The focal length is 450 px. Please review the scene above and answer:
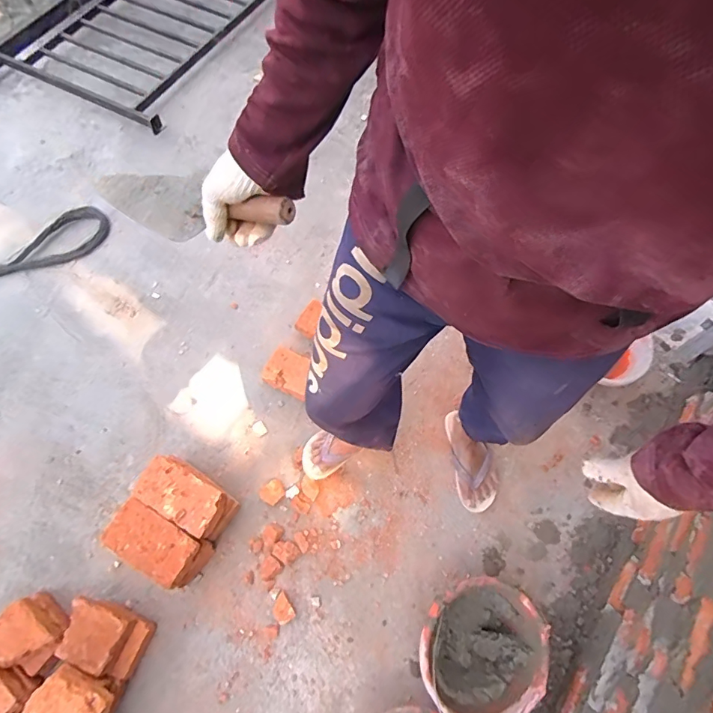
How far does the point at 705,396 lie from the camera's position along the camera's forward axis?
1088 millimetres

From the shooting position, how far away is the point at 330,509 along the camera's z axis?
1130 mm

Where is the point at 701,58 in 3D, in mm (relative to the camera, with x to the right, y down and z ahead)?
(112, -97, 147)

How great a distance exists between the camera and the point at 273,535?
3.587 ft

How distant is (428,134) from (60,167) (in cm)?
181.7

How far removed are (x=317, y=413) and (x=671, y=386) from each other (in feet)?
3.506

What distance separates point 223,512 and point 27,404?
0.700 m

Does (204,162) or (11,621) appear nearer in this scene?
(11,621)

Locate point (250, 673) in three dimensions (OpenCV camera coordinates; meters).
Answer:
(-0.232, 0.693, 0.990)

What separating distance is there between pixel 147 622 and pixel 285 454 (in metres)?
0.465

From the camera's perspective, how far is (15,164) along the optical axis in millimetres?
1626

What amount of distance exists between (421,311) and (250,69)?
1.749 meters

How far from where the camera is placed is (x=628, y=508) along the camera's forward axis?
52.3 centimetres

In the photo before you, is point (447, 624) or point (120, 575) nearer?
point (447, 624)

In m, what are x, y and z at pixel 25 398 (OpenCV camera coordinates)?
(-0.931, 0.119, 1.276)

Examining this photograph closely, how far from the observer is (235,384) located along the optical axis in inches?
50.24

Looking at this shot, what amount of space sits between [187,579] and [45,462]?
21.05 inches

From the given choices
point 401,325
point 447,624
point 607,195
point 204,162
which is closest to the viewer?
point 607,195

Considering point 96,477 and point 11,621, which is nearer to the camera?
point 11,621

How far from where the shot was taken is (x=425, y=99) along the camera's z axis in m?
0.252

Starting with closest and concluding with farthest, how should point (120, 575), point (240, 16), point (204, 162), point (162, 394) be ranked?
point (120, 575) → point (162, 394) → point (204, 162) → point (240, 16)

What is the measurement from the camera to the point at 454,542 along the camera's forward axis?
1.099 m

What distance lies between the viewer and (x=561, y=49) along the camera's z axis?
6.64 inches
